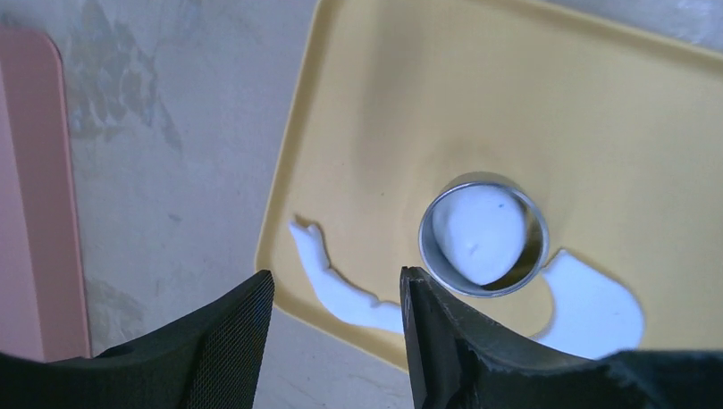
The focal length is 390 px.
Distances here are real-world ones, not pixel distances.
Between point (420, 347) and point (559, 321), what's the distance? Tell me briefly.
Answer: The estimated distance from point (559, 321) to point (420, 347) is 0.133 m.
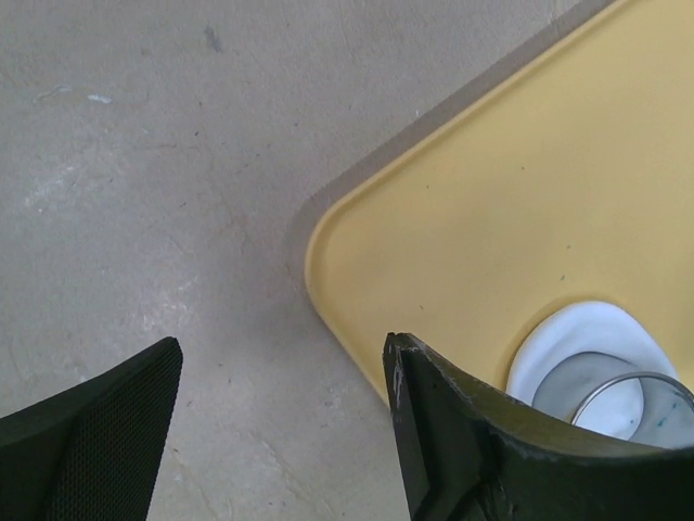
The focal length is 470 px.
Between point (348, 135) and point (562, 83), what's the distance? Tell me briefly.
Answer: The estimated distance from point (562, 83) to point (348, 135) is 0.096 m.
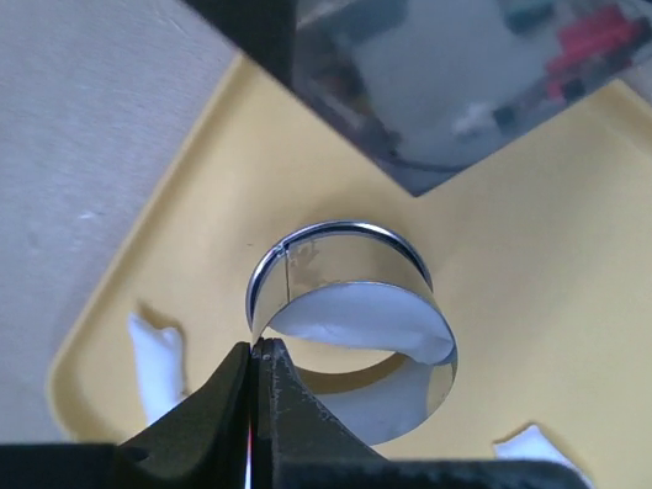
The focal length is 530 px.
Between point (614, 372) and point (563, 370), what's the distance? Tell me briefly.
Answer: The estimated distance from point (563, 370) to point (614, 372) is 0.019 m.
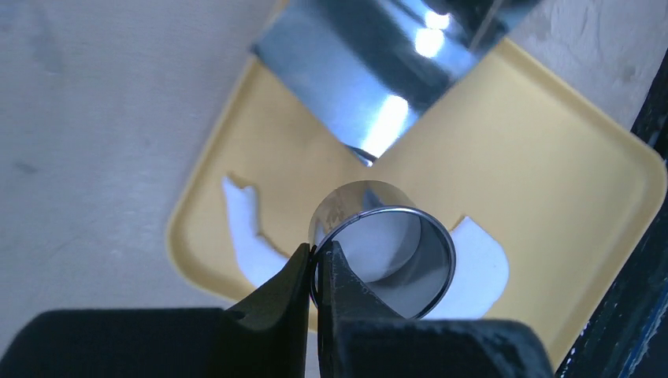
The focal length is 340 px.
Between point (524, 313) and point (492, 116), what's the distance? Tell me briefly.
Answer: The estimated distance from point (492, 116) to point (524, 313) is 0.157 m.
